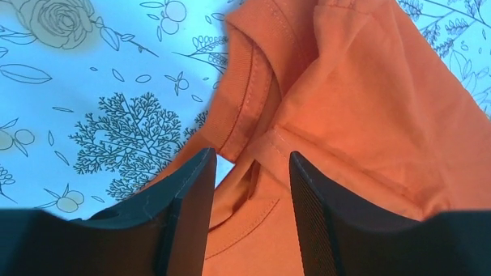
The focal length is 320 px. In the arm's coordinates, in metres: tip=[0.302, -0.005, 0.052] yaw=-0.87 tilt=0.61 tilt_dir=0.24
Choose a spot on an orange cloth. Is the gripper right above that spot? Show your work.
Orange cloth: at (339, 31)
Going straight down, the gripper lands at: (234, 133)
Offset right in the image ≈ 0.043 m
Offset up in the image ≈ 0.056 m
Image right, in the arm's axes = (cos(yaw), sin(yaw)) = (cos(-0.87), sin(-0.87)) = (0.645, -0.764)
Image up, in the arm's axes = (-sin(yaw), cos(yaw)) = (0.764, 0.645)
Move = offset right × image right + offset up × image up = 0.043 × (0.645, -0.764) + 0.056 × (0.764, 0.645) = (0.071, 0.003) m
New position = tip + move = (0.302, -0.005) + (0.071, 0.003) = (0.373, -0.002) m
Distance to move = √(0.071² + 0.003²) = 0.071 m
Lined up (within 0.02 m)? 0.071 ≥ 0.02, so no
